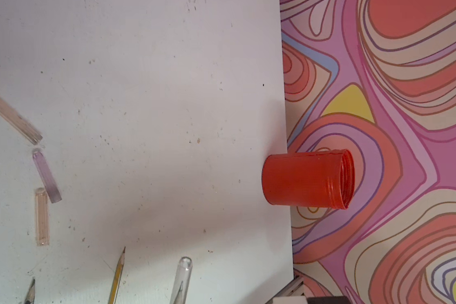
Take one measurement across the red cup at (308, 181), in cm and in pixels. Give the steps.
Physical size ~ 9.9 cm
Edges: (308, 152), (308, 207)
Size in pixels = 207 - 152 = 55 px
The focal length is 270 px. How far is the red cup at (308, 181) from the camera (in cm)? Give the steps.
Distance = focal length * physical size / size in pixels = 270 * 9.9 / 55 = 48.6 cm
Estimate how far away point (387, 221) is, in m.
0.580
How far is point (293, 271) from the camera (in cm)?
73.1
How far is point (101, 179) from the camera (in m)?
0.311
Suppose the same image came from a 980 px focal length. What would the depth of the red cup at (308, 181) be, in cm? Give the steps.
Distance = focal length * physical size / size in pixels = 980 * 9.9 / 55 = 176.4 cm
